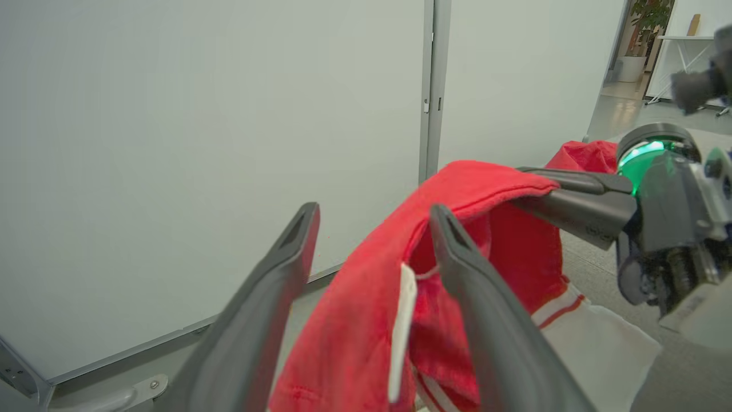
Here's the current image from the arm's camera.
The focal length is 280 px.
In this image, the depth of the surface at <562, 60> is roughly 96.4cm.
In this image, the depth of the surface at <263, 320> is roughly 6.9cm.
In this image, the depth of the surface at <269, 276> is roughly 7.9cm.
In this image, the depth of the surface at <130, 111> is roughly 47.3cm.
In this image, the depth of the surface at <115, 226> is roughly 53.6cm.
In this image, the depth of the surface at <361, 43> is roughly 61.7cm.
